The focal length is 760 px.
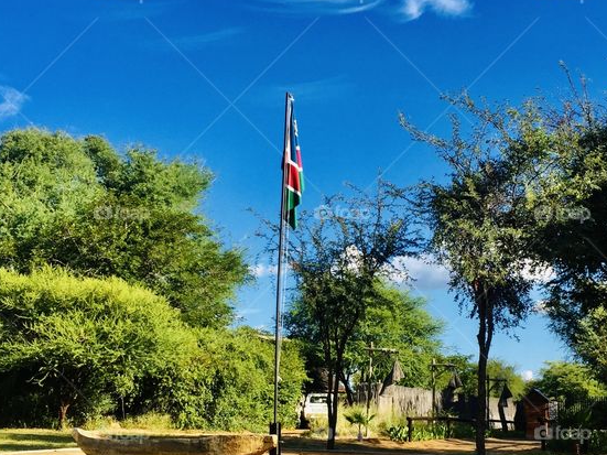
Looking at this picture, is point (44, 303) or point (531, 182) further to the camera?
point (44, 303)

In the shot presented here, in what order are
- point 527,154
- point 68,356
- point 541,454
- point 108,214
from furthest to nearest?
point 108,214, point 68,356, point 541,454, point 527,154

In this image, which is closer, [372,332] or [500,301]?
[500,301]

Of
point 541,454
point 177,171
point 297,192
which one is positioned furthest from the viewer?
point 177,171

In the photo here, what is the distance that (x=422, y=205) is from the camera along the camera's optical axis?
20.4 m

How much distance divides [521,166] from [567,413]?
41.9 feet

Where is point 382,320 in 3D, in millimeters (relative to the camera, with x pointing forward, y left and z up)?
(52994, -5594, -6537)

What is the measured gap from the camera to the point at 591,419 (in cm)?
2628

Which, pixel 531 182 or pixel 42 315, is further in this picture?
pixel 42 315

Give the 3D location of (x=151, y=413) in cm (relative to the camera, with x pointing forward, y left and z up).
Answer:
(2835, 574, -704)

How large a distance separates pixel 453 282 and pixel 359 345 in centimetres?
3143

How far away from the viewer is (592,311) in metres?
22.7

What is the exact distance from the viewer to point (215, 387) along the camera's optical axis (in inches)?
1126

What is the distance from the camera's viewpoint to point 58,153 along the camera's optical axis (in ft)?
166

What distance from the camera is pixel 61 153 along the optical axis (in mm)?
50749

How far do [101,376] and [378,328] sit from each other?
2870cm

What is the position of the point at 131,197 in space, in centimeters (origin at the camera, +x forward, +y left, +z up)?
(3907, 875, 148)

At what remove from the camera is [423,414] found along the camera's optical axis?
3387 cm

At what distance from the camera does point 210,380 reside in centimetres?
2837

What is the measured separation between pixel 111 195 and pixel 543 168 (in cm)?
2569

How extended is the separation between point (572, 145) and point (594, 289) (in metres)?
4.09

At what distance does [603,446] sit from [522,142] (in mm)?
12041

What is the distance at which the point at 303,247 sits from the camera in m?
23.7
